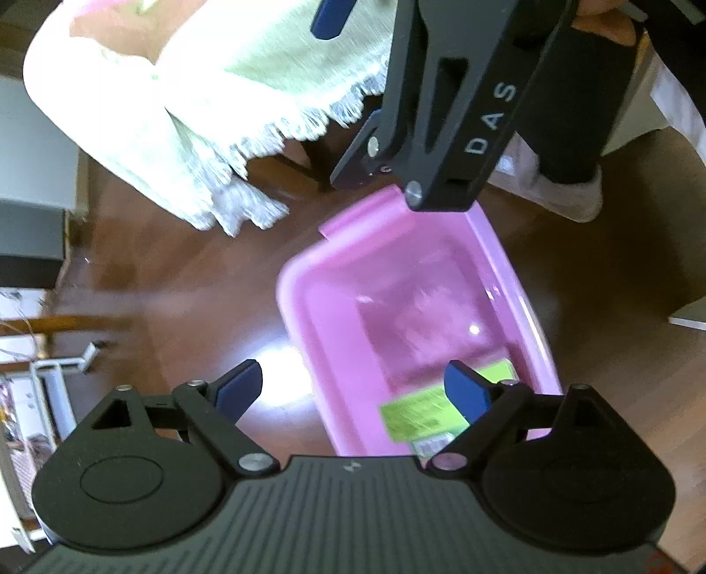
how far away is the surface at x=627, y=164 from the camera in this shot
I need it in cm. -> Somewhere near 39.1 cm.
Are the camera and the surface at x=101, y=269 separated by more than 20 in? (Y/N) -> Y.
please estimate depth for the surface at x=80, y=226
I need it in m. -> The depth is 1.241 m.
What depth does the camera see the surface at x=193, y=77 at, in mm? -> I'd estimate 241 mm.
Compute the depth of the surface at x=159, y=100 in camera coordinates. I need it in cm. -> The camera is 24.4 cm from the surface at x=159, y=100.
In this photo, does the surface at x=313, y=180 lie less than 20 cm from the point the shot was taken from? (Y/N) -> N.
